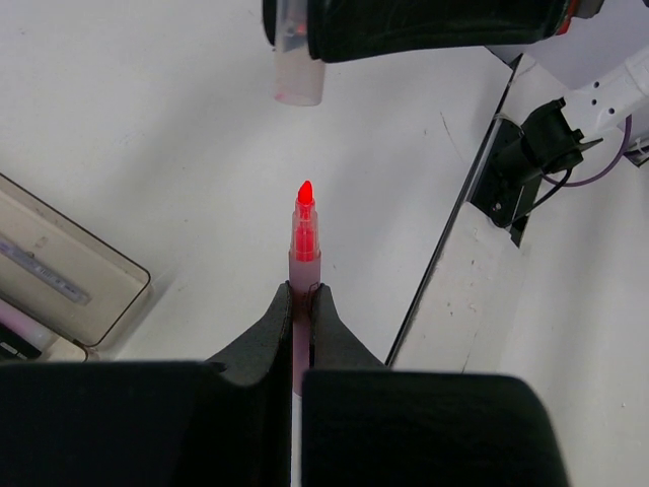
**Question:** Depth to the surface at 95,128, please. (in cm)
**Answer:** 43.4 centimeters.

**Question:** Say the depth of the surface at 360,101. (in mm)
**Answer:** 580 millimeters.

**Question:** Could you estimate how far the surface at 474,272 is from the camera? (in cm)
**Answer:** 55.4 centimeters.

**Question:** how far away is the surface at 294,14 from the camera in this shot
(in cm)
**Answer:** 8.6 centimeters.

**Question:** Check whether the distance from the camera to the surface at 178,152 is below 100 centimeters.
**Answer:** Yes.

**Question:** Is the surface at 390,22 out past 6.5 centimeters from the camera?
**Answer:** Yes.

